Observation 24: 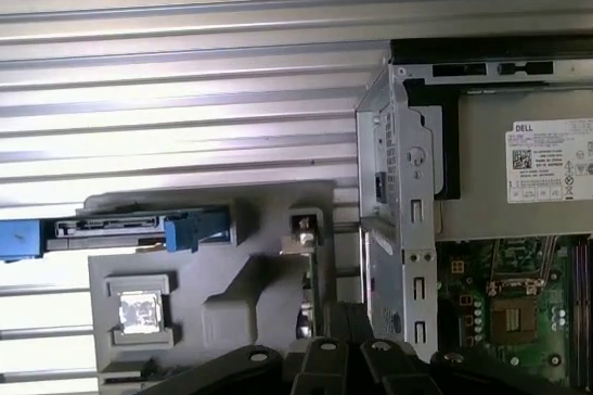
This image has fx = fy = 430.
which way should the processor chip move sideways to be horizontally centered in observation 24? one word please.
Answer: Right.
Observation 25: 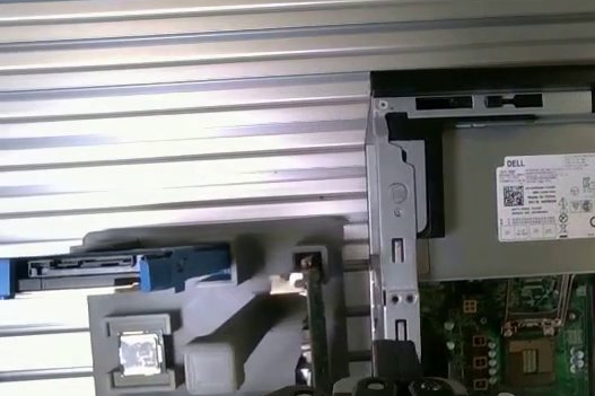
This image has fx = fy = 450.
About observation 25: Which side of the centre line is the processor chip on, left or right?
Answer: Left.
